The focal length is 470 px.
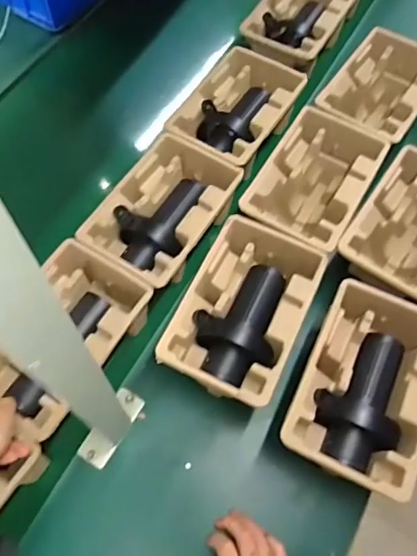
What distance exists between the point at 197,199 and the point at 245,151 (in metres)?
0.107

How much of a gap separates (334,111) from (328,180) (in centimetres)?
11.0

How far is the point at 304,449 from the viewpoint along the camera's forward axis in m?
0.526

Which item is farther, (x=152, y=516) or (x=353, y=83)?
(x=353, y=83)

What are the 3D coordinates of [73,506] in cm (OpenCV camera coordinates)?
(-16.7, 28.3, 58.2)

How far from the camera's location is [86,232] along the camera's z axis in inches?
25.06

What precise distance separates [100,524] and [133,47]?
2.703 ft

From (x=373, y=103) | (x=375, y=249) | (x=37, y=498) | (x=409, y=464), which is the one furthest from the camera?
(x=373, y=103)

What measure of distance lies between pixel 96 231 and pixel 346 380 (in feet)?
1.229

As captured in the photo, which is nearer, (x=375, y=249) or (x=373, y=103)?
(x=375, y=249)

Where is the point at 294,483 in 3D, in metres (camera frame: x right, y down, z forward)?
(0.108, 0.259, 0.603)

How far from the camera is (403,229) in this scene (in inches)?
29.08

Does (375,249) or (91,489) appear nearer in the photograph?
(91,489)

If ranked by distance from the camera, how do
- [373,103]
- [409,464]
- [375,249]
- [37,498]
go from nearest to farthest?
1. [409,464]
2. [37,498]
3. [375,249]
4. [373,103]

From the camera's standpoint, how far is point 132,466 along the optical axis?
2.005ft

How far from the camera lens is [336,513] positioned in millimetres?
584

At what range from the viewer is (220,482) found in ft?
2.017

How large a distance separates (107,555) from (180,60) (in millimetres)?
870

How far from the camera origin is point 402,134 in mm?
720

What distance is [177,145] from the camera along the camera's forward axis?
0.723 meters

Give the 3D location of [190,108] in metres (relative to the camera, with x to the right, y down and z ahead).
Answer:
(-0.029, -0.268, 0.738)

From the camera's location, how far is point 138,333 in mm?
683

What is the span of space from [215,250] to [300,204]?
0.201 metres
